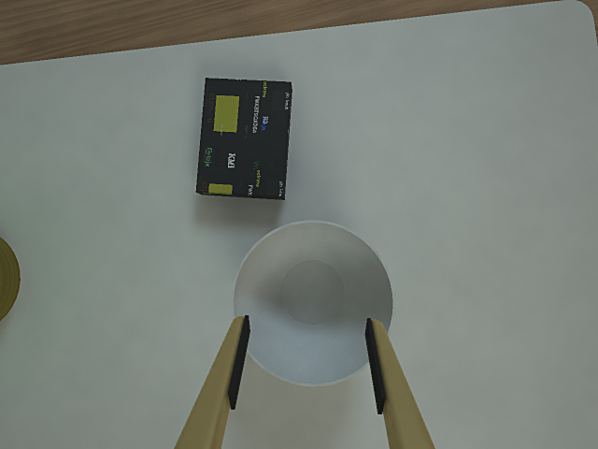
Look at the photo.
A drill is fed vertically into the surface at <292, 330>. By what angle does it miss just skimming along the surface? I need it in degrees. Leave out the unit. 40
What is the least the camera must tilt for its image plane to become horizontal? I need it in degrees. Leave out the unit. 4
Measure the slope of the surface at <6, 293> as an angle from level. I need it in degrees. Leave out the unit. 90
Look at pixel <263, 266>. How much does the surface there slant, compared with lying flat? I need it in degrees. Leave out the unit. 58
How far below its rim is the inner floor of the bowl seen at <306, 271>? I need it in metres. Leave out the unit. 0.038
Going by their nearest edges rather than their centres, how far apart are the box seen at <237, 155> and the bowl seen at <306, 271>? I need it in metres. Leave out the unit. 0.027
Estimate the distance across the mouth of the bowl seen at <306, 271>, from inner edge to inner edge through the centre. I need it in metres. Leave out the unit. 0.082
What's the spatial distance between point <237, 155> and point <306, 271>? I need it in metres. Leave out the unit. 0.083
